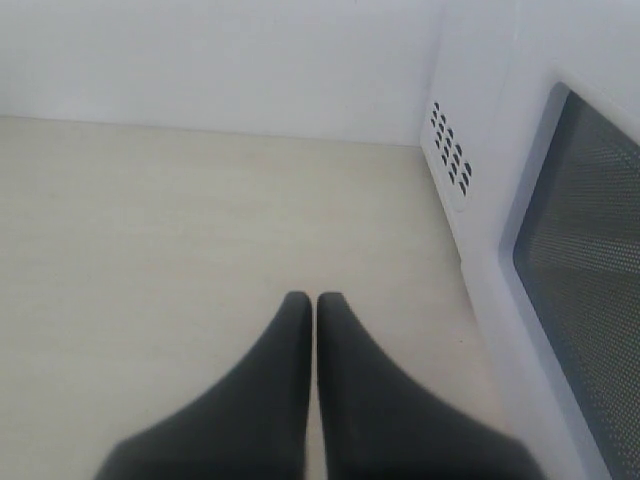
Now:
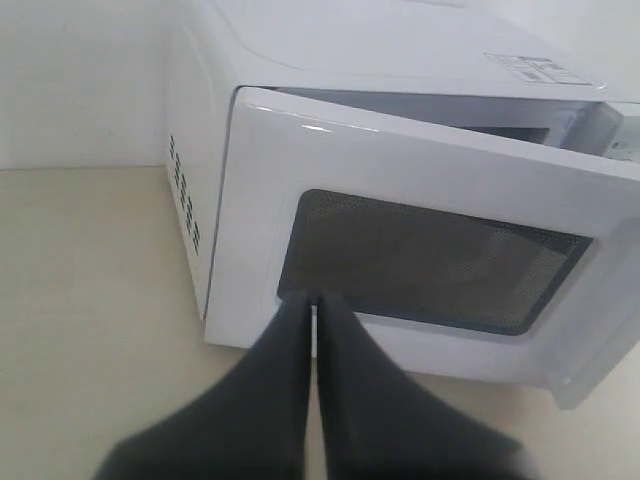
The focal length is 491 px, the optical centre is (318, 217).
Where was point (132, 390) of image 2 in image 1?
[394, 310]
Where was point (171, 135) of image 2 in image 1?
[435, 102]
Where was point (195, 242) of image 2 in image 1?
[463, 183]
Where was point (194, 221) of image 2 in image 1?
[463, 162]
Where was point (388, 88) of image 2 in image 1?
out of view
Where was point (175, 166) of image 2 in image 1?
[438, 129]
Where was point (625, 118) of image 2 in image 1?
out of view
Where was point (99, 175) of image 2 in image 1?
[360, 149]
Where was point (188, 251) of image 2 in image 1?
[449, 201]
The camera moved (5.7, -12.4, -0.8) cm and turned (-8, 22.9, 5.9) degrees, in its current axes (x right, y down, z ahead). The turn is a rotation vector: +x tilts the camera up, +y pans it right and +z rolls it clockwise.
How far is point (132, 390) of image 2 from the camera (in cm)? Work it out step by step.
Match in image 1: (394, 310)
Lens distortion: small
Without the rotation = (394, 310) rotated by (8, -22.9, -5.9) degrees = (201, 242)
Parallax in y = 242 − 390 = -148 px
Pixels from centre = 242 − 217 = 25 px
Depth = (focal length × move down − pixels from centre × move ahead) / parallax = (491 × (-12.4) − 25 × (-0.8)) / (-148) = (-6088.4 − (-20)) / (-148) = -6068.4 / (-148) = 41.0 cm
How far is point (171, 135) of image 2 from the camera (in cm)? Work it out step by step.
Match in image 1: (435, 102)
Lens distortion: small
Without the rotation = (435, 102) rotated by (8, -22.9, -5.9) degrees = (220, 26)
Parallax in y = 26 − 135 = -109 px
Pixels from centre = 26 − 217 = -191 px
Depth = (focal length × move down − pixels from centre × move ahead) / parallax = (491 × (-12.4) − (-191) × (-0.8)) / (-109) = (-6088.4 − 152.8) / (-109) = -6241.2 / (-109) = 57.3 cm
